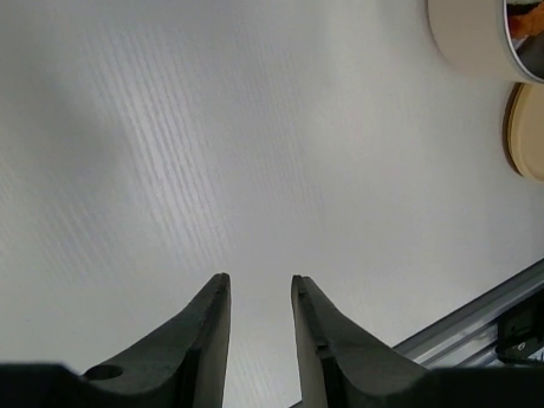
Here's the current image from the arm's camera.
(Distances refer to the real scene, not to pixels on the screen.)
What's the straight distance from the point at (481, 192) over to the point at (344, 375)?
It comes to 354 mm.
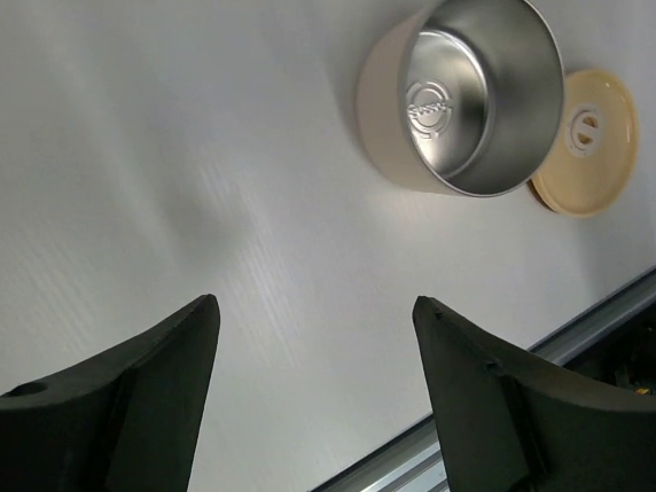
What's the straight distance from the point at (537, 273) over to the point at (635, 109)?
It comes to 155 mm.
